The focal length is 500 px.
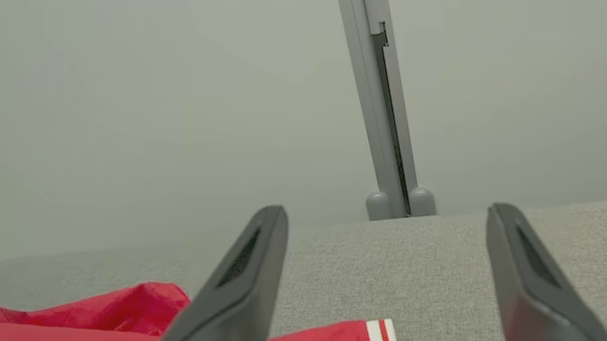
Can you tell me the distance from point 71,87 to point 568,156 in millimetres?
784

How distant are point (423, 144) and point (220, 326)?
68.1cm

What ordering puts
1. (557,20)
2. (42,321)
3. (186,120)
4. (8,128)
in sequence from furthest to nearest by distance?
(8,128) → (186,120) → (557,20) → (42,321)

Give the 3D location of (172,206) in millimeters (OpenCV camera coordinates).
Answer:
(-224, 63, 902)

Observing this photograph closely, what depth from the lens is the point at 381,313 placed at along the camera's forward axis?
30.9 cm

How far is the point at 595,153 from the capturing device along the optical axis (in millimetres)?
657

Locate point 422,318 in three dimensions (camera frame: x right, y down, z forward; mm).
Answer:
(72, 90, 293)

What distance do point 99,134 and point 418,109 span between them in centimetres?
53.3

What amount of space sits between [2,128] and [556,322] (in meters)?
1.029

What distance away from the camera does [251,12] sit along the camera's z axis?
0.725 metres

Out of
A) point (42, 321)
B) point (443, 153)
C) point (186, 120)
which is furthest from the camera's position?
point (186, 120)

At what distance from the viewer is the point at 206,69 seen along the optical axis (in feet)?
2.558

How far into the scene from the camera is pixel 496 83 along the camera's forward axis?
2.167 feet

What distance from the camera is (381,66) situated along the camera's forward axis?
0.714 m

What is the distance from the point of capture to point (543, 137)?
2.198 ft

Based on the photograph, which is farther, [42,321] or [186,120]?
[186,120]

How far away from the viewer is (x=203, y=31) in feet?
2.482

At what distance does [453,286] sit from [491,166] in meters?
0.442

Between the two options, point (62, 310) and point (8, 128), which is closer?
point (62, 310)

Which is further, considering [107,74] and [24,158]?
[24,158]

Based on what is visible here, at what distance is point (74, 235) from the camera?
3.251 feet

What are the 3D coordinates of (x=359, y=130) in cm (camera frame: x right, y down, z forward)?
(8.6, -6.0, 75.1)

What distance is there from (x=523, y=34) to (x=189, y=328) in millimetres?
662
